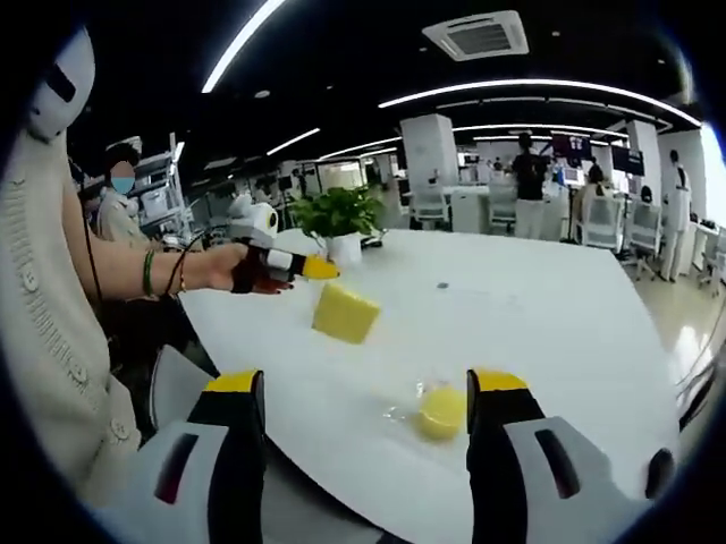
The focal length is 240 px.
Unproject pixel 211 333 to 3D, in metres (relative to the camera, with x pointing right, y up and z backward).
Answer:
(-0.483, -0.206, -0.618)

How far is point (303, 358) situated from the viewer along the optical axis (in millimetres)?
489

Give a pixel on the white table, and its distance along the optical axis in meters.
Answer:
(545, 329), 0.417 meters

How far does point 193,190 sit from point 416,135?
18.816 ft

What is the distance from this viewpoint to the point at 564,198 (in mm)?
2263

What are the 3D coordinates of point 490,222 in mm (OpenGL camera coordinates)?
(1790, 651, -3042)

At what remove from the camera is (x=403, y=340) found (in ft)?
1.65

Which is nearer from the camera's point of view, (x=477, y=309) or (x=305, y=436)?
(x=305, y=436)

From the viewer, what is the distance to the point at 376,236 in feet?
4.07

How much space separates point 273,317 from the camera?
674 millimetres

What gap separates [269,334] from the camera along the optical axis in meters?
0.59

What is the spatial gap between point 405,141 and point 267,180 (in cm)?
358.1

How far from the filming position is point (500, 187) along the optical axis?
2761 mm

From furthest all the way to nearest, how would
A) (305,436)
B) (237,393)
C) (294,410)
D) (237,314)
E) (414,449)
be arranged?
(237,314) → (294,410) → (305,436) → (414,449) → (237,393)

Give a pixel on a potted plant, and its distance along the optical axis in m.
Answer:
(338, 220), 0.849 m

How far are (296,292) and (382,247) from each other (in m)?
0.51

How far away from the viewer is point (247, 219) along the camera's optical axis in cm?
31.9

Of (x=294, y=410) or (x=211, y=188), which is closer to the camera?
(x=294, y=410)

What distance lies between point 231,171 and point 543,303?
6.46 metres
